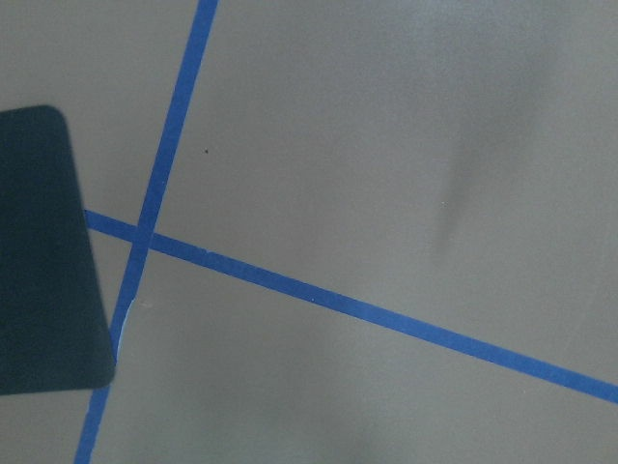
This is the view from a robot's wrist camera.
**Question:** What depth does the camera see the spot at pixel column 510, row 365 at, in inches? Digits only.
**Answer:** 9.8

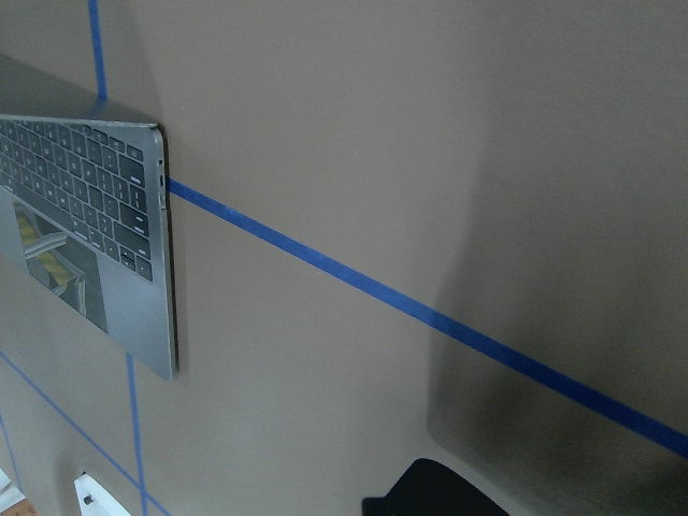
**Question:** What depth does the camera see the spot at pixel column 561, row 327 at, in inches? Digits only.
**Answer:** 8.0

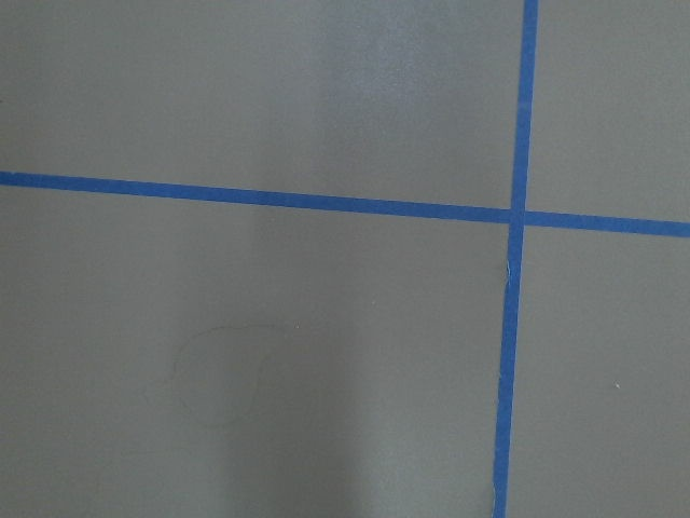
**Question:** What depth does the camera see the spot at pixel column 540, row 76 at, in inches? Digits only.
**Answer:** 13.8

